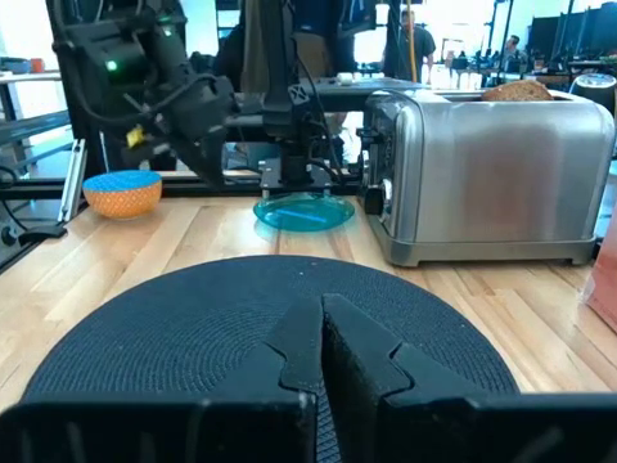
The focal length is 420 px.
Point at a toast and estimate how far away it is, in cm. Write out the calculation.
Location: (523, 90)
Opposite edges: (489, 90), (546, 90)
Size in the image = 546 - 489 = 57 px
Actual size ≈ 6.2 cm
Depth = focal length * actual size / size in the image = 420 * 6.2 / 57 = 45.7 cm
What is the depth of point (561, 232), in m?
0.482
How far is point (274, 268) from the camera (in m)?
0.498
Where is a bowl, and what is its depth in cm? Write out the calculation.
Location: (124, 192)
Opposite edges: (86, 199), (160, 190)
Size in the image = sqrt((160 - 86)^2 + (199 - 190)^2) = 75 px
Actual size ≈ 11.1 cm
Depth = focal length * actual size / size in the image = 420 * 11.1 / 75 = 62.2 cm
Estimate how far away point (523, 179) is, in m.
0.460
